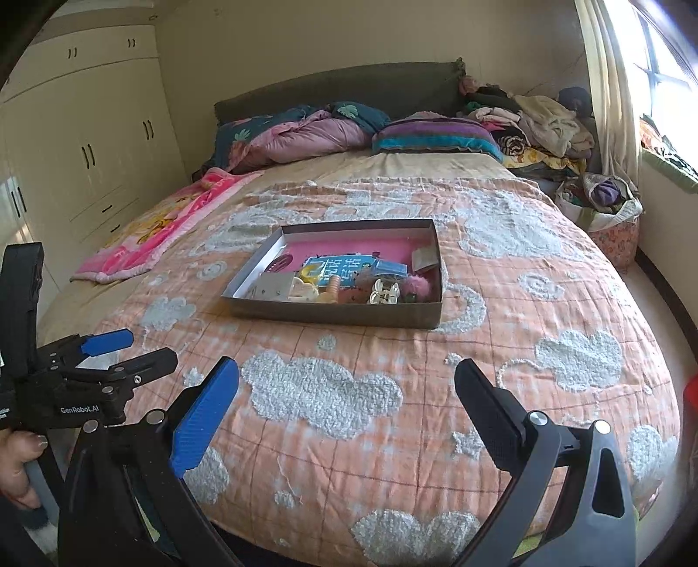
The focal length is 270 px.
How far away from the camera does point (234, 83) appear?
5.920 ft

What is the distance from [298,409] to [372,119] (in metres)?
1.411

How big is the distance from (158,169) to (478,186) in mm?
2869

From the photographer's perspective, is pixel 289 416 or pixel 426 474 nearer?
pixel 426 474

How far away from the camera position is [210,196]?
0.954 m

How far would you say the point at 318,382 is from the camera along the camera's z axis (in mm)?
279

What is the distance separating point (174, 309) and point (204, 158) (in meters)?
2.680

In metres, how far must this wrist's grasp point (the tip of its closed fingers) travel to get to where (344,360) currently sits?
0.171

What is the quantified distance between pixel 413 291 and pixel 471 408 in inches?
9.02

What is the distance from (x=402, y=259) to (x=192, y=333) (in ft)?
1.158

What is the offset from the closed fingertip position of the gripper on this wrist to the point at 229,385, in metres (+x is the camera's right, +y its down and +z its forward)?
(-0.051, 0.006, -0.028)

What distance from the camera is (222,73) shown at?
1.732 metres

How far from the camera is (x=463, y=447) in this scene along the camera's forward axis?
0.624 feet

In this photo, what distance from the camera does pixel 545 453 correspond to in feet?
0.153

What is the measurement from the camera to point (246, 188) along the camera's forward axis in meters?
1.072

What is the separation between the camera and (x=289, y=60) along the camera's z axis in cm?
165.7

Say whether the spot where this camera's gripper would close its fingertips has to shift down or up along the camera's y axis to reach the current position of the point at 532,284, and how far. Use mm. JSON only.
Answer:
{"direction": "up", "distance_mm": 41}

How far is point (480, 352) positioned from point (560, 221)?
0.463 m

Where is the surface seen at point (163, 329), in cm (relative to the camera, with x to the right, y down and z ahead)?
(-31.0, 7.2, 37.2)

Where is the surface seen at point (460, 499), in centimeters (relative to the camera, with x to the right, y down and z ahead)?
(9.5, 17.8, 15.6)

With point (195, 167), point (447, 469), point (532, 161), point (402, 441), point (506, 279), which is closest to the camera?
point (447, 469)

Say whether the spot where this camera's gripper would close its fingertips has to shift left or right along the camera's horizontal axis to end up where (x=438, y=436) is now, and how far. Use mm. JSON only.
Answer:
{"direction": "right", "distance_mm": 83}

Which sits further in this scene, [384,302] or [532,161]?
[532,161]

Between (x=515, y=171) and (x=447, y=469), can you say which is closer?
(x=447, y=469)

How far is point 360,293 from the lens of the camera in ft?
1.130

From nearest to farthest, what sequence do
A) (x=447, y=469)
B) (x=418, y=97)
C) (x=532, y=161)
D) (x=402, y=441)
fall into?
(x=447, y=469) < (x=402, y=441) < (x=532, y=161) < (x=418, y=97)

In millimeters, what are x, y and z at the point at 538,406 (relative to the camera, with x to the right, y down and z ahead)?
(193, 120, 198)
